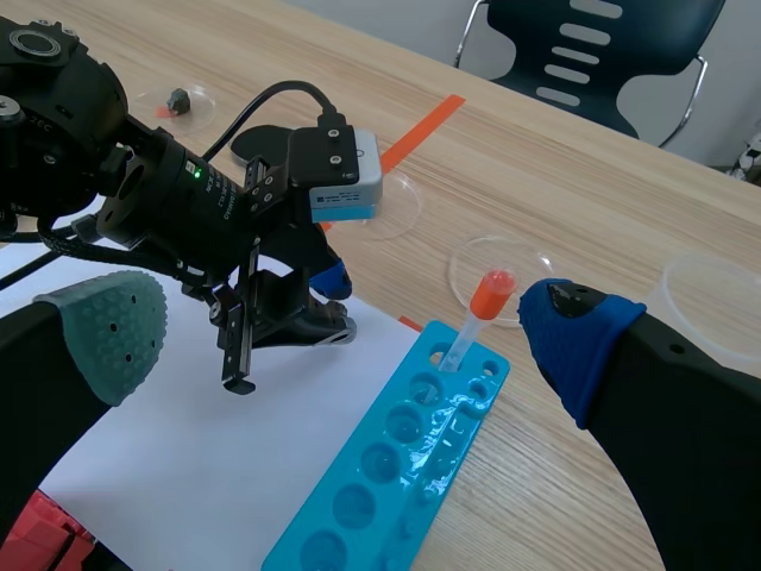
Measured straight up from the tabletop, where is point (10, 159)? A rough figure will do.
It's 7 inches up.

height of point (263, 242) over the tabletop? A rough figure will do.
It's 4 inches up.

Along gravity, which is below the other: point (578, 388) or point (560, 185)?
It's point (560, 185).

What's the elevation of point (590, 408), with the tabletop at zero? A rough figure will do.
It's 8 inches up.

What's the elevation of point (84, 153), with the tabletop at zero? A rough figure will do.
Its height is 6 inches.

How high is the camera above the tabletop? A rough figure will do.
It's 11 inches up.

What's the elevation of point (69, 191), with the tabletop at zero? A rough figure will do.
It's 6 inches up.

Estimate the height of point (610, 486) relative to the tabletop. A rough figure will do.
Its height is 0 inches.

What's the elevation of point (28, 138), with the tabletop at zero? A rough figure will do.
It's 7 inches up.

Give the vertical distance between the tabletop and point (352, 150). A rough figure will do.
It's 6 inches up.

